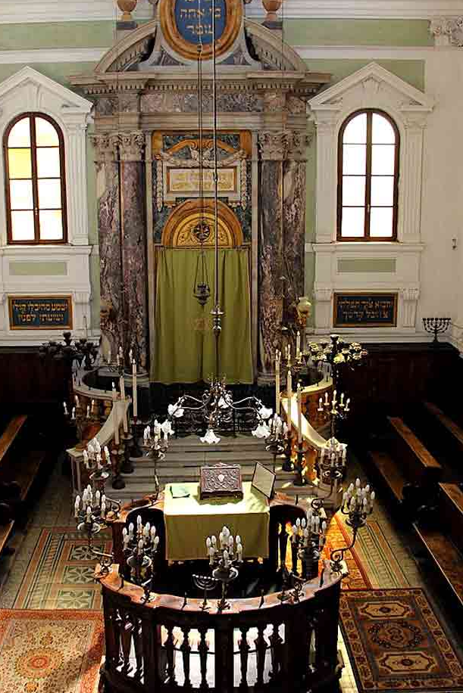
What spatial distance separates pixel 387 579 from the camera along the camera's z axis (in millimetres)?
10665

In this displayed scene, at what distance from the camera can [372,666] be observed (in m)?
9.02

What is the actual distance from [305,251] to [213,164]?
202cm

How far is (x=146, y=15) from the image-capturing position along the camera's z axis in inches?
537

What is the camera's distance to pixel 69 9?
13.7 metres

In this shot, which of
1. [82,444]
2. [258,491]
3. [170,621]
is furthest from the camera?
[82,444]

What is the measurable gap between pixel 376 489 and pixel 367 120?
5711 mm

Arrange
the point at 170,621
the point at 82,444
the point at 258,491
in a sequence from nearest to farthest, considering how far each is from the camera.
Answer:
the point at 170,621 < the point at 258,491 < the point at 82,444

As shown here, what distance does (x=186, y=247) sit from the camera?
14033 millimetres

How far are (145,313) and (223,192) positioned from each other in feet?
7.27

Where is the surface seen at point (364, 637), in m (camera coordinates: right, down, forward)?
(1.36, 2.97, 9.50)

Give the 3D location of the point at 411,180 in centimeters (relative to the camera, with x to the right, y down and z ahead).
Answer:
(284, -262, 1437)

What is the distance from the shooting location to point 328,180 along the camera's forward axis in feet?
46.9

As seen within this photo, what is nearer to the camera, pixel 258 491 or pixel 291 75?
pixel 258 491

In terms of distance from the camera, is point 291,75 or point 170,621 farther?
point 291,75

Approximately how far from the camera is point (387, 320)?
14858mm

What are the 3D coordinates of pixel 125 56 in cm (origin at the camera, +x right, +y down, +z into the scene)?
(-155, -425, 1320)

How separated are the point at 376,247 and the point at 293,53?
3311 millimetres

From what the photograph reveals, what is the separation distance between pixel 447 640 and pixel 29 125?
959cm

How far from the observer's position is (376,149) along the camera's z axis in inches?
567

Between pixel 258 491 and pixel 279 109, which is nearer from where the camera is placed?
pixel 258 491

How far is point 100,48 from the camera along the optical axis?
13.8m

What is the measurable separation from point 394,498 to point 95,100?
722 centimetres
